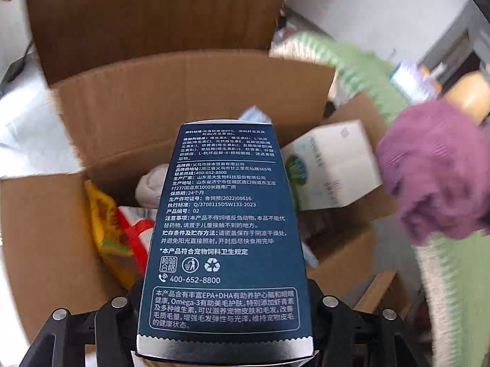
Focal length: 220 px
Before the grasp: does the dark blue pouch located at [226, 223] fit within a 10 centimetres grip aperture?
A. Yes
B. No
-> A. Yes
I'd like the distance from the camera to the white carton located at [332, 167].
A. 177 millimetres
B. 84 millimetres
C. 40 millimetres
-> A. 177 millimetres
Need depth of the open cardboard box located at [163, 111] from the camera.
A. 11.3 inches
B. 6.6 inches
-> B. 6.6 inches
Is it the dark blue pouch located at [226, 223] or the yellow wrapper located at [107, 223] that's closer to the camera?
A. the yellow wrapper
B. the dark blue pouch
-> B. the dark blue pouch
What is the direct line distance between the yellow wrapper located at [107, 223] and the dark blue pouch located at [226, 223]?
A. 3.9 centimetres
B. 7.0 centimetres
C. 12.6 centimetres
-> C. 12.6 centimetres
